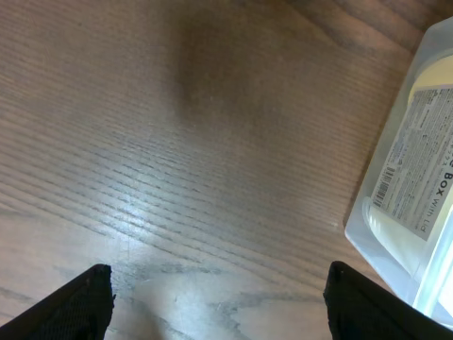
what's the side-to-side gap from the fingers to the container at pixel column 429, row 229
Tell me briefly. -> About 4.1 inches right.
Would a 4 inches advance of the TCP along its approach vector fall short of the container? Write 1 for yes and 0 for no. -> 0
